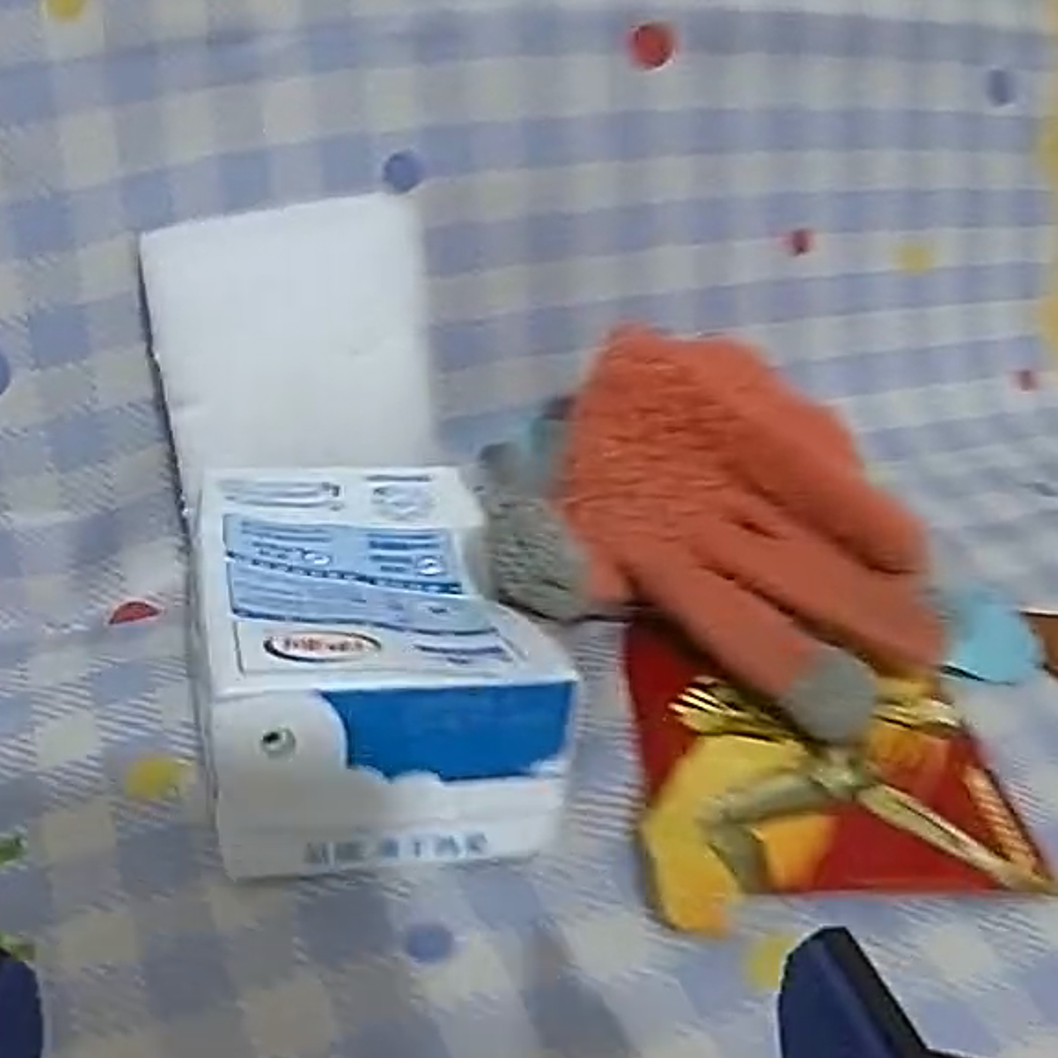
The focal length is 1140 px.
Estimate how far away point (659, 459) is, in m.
0.274
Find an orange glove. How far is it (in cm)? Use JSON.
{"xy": [735, 517], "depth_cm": 27.1}
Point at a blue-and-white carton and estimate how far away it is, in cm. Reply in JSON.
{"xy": [376, 683], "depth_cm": 18.8}
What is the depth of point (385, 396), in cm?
28.6
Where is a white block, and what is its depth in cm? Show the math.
Position in the image: (293, 333)
Endpoints: (155, 362), (428, 324)
Size in pixels = sqrt((428 - 155)^2 + (362 - 324)^2) = 276 px
Actual size ≈ 7.0 cm
Distance = focal length * actual size / size in pixels = 1140 * 7.0 / 276 = 28.9 cm
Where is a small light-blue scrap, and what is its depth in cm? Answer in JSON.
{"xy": [992, 641], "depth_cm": 26.7}
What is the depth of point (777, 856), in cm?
20.0
